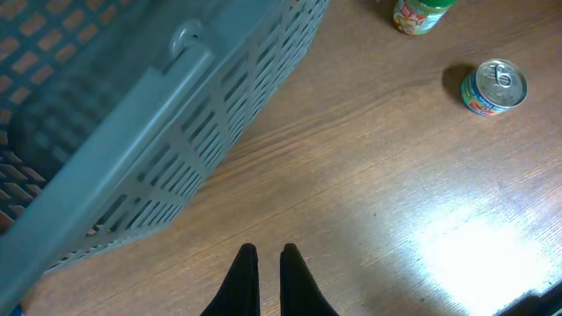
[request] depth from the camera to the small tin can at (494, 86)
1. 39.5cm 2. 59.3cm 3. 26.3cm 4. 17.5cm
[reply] 1
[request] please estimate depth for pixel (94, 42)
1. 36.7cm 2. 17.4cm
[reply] 1
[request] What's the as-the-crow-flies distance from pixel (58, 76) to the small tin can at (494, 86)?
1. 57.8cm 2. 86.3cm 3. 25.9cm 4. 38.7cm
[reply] 1
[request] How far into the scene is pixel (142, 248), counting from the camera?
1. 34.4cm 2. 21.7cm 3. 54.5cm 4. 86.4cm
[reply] 1
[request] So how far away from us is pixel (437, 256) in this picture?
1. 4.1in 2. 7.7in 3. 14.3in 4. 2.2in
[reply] 3
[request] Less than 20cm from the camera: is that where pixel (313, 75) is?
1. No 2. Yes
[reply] 1
